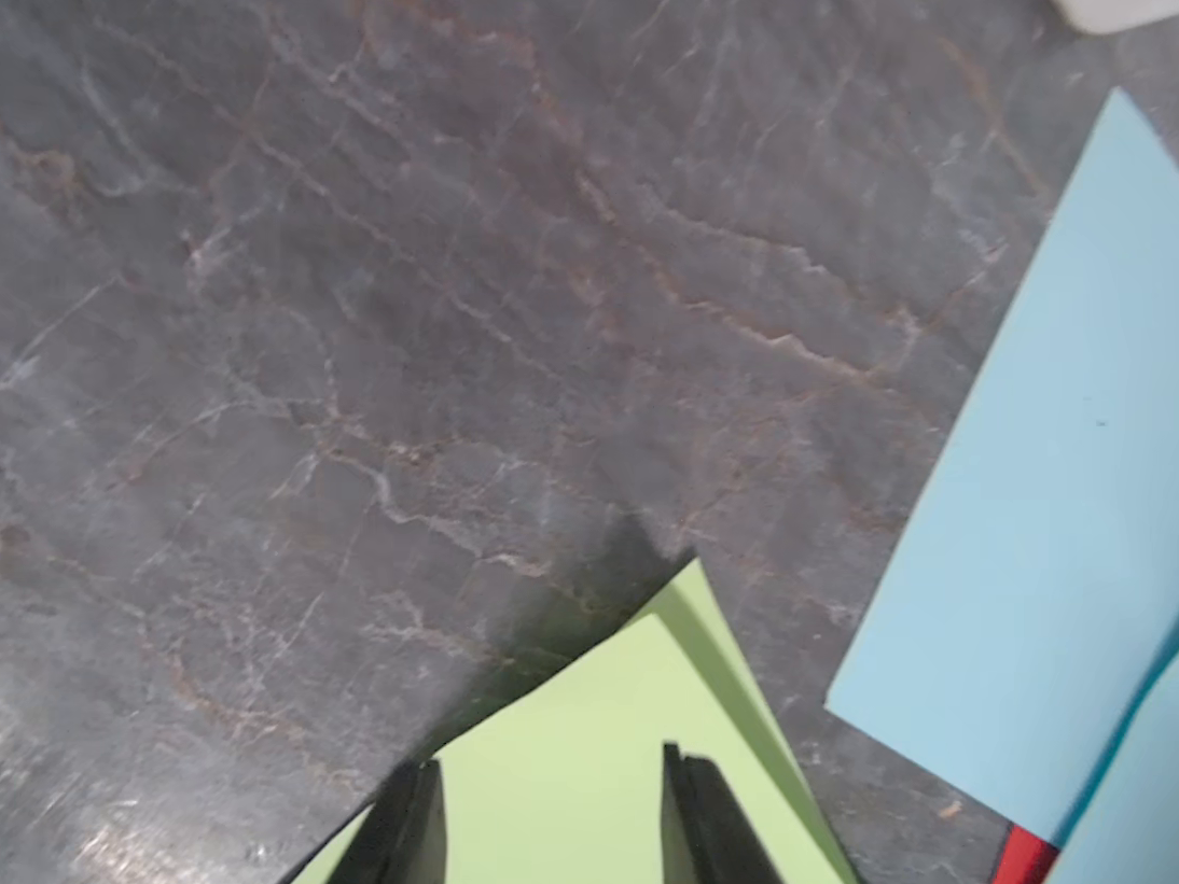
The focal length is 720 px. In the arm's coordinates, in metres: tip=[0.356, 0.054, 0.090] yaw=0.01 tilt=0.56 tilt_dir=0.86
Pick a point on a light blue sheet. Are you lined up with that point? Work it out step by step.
Light blue sheet: at (1073, 518)
Where the gripper would land: (415, 621)
Error right in the picture: about 0.222 m
Error up in the picture: about 0.006 m
Picture right, in the arm's axes = (cos(yaw), sin(yaw)) = (cos(0.01), sin(0.01)) = (1.000, 0.010)
Picture up, in the arm's axes = (-sin(yaw), cos(yaw)) = (-0.010, 1.000)
Move = error right * picture right + error up * picture up = 0.222 * (1.000, 0.010) + 0.006 * (-0.010, 1.000) = (0.222, 0.008) m
Target = tip + move = (0.356, 0.054) + (0.222, 0.008) = (0.578, 0.062) m
Length of the move = sqrt(0.222^2 + 0.008^2) = 0.222 m
Lined up (within 0.02 m)? 0.222 >= 0.02, so no
